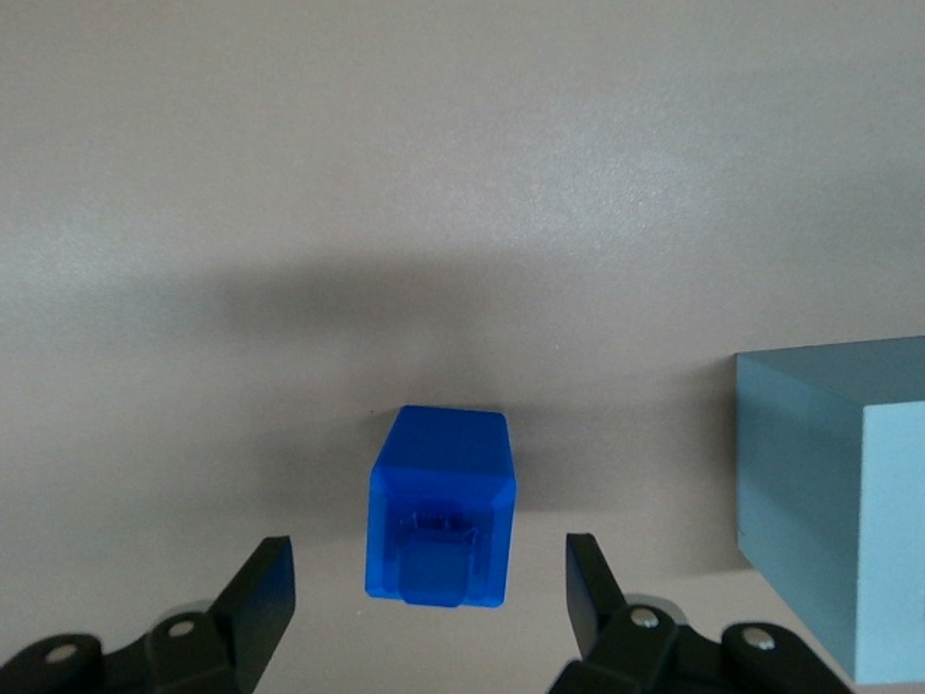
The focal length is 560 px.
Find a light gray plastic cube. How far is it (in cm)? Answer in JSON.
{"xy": [840, 498], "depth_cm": 16.9}
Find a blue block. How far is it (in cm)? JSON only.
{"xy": [442, 522], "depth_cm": 17.0}
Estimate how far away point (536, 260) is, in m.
0.23
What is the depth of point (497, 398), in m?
0.24
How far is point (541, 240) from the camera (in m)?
0.23
